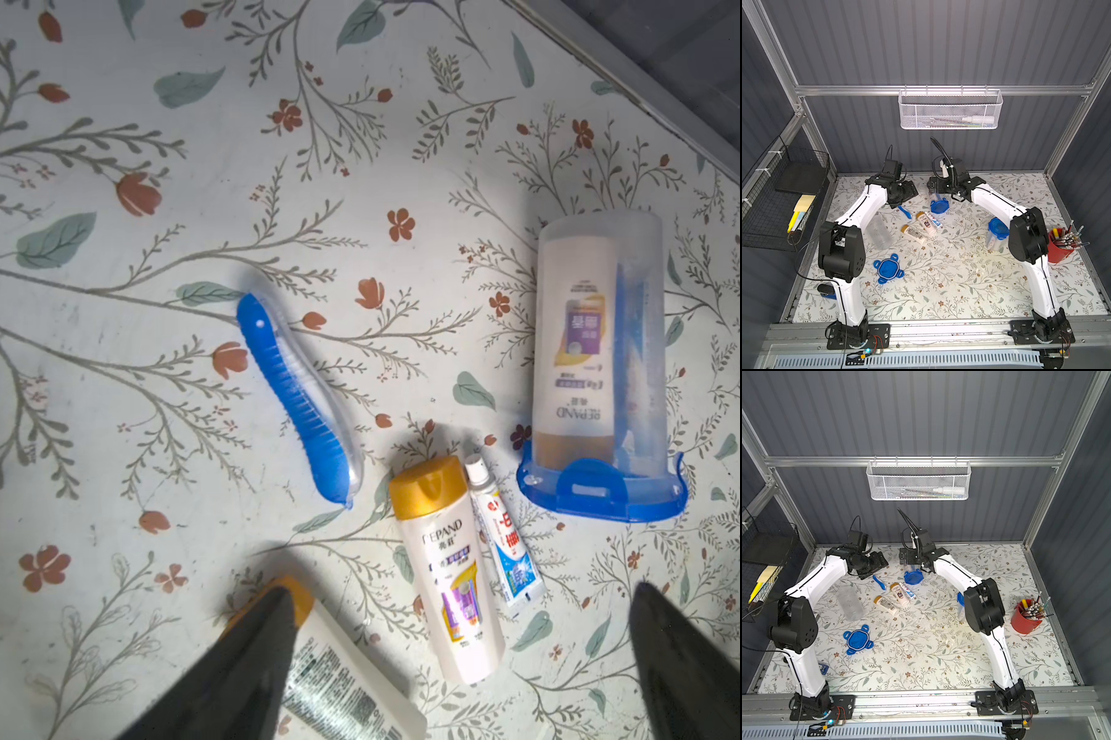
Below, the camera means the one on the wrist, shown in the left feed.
How far away from the viewer does point (100, 454) sit?
A. 74 inches
B. 35 inches
C. 17 inches
D. 8 inches
D
As seen in the photo, which lies farther from the camera: point (691, 637) or the bench at pixel (57, 159)?
A. the bench at pixel (57, 159)
B. point (691, 637)
A
depth from camera for the loose bottle at pixel (445, 564)
A. 18 inches
B. 9 inches
C. 4 inches
D. 36 inches
B
Can you tell me which is farther away, point (711, 306) or point (504, 202)?
A. point (504, 202)
B. point (711, 306)
B
Determine the distance from the bench at pixel (57, 159) to the loose bottle at pixel (445, 564).
A. 20 inches
B. 9 inches
C. 42 inches
B
Could you estimate how far point (578, 612) is from the camera?
A. 11 inches
B. 6 inches
A
Looking at this photo, what's the depth of point (51, 504)?
A. 8 inches
B. 4 inches
A
How far away from the viewer does point (511, 114) sit?
A. 16 inches
B. 28 inches
C. 10 inches
D. 49 inches
C
